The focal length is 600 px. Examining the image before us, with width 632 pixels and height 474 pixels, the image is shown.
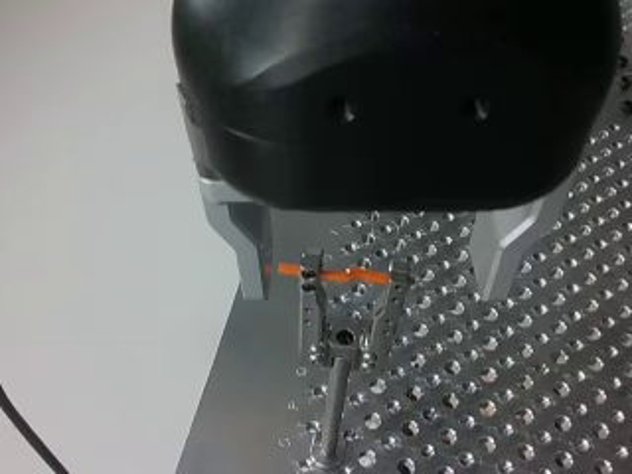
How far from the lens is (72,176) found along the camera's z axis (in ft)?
1.426

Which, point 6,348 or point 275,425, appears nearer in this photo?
point 275,425

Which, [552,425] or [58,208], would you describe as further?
[58,208]

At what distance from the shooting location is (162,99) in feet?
1.630

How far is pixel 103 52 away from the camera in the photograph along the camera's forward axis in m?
0.538

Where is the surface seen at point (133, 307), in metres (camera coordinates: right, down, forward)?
(-0.110, 0.043, 0.365)

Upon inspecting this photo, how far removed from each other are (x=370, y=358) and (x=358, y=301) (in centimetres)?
14.6

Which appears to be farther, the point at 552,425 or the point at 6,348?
the point at 6,348

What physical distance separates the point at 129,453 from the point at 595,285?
11.39 inches

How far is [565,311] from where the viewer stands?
0.360 meters

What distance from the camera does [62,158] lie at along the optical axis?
44.6cm

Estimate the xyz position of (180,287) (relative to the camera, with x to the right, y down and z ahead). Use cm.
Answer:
(-8.4, 3.1, 37.5)

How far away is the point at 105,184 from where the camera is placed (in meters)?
0.431

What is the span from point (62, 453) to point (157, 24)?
0.407 m

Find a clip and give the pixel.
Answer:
[346,307]

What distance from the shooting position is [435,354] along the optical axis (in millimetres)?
339

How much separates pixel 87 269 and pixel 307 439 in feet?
0.586

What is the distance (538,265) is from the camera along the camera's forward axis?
379mm
